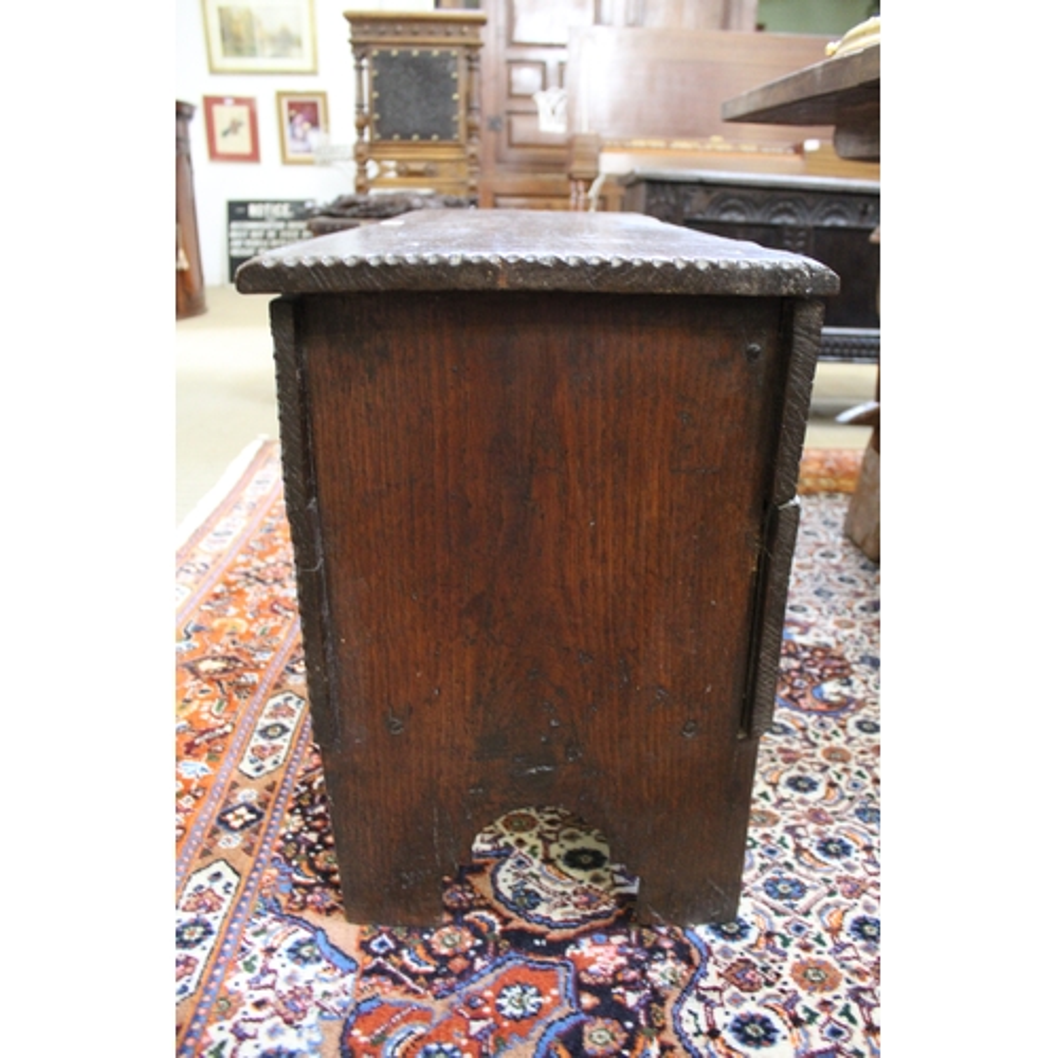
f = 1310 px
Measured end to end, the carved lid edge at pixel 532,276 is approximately 45.2 cm.
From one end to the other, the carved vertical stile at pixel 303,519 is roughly 36.6 cm.
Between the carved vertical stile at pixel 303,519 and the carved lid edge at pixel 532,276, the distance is 27.2 cm.
